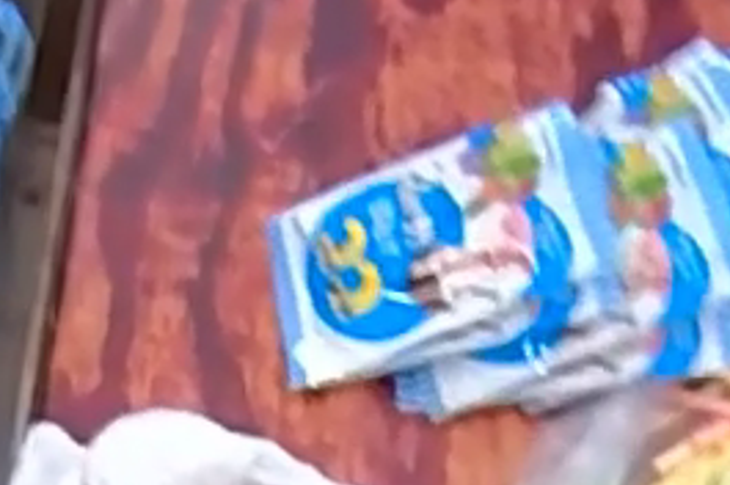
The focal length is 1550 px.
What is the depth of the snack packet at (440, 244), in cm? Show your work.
Edge pixels: (274, 297), (604, 192)
Physical size ≈ 10.6 cm
Size in the image = √((604 - 274)² + (297 - 192)²) = 346 px
Depth = focal length × physical size / size in the image = 1550 × 10.6 / 346 = 47.5 cm
